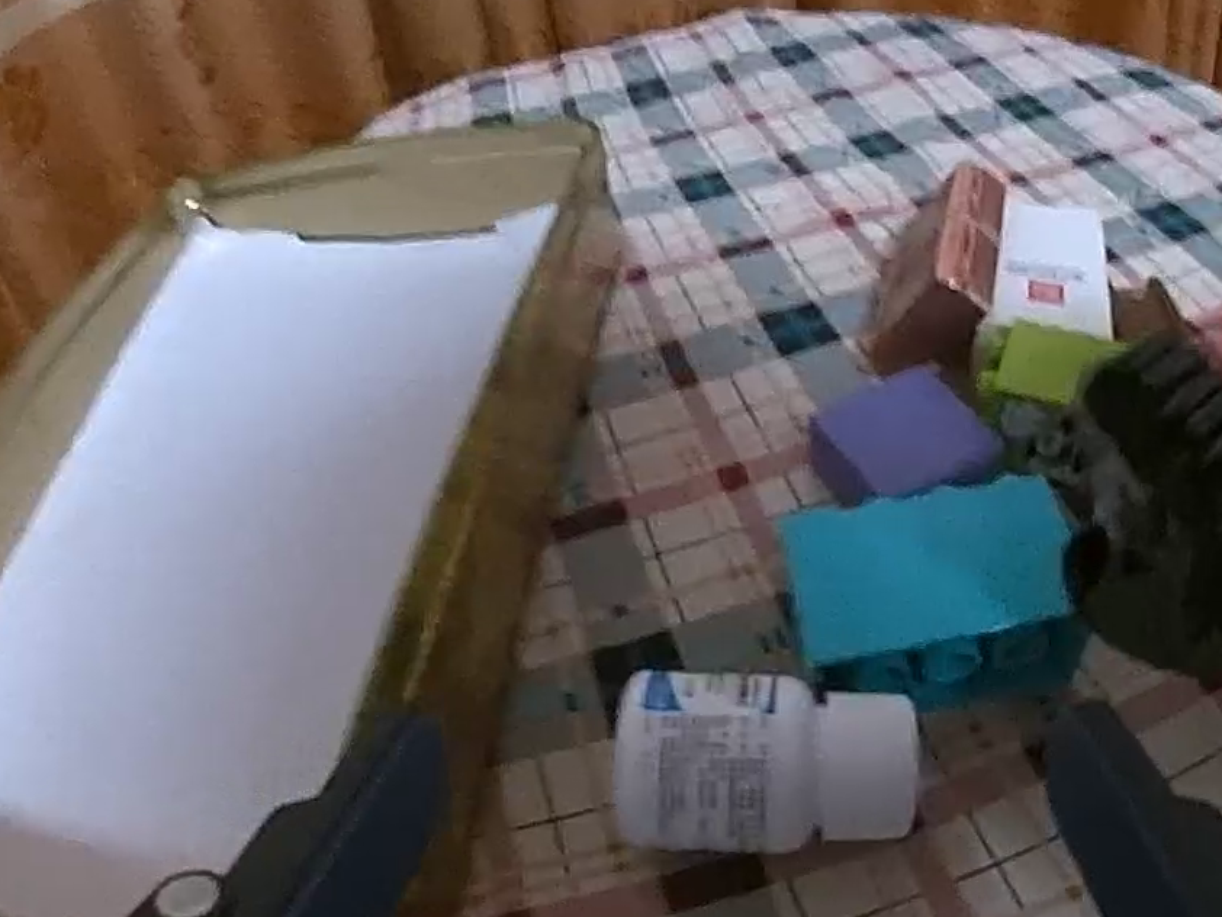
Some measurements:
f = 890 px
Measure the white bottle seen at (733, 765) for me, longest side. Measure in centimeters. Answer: 5.5 cm
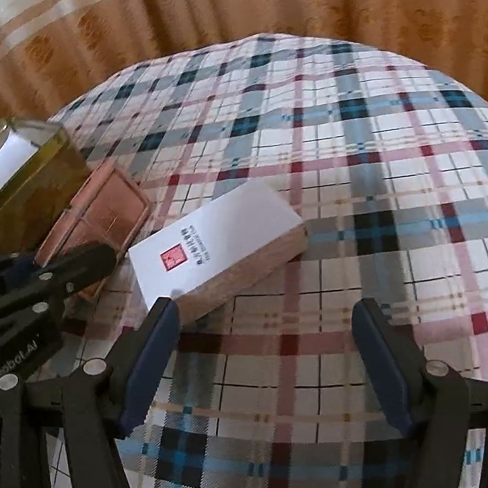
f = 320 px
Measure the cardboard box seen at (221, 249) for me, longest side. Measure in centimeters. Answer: 7.5 cm
